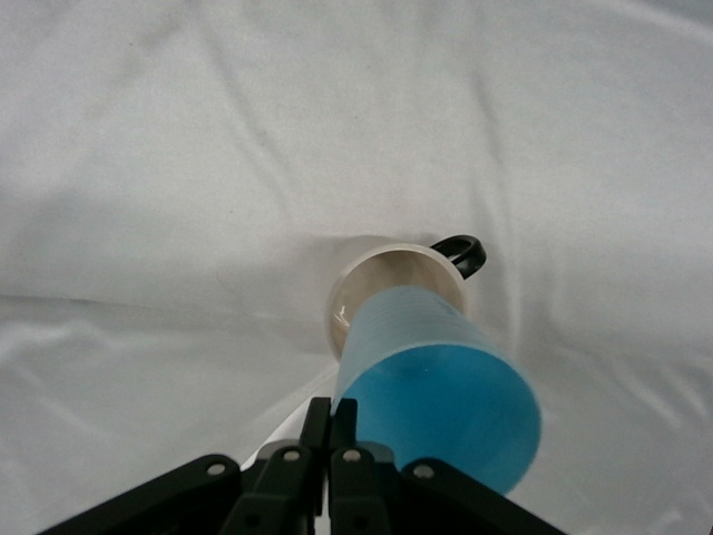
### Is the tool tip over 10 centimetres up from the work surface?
yes

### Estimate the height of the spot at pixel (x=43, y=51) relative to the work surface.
0.0 centimetres

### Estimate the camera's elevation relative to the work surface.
34.1 centimetres

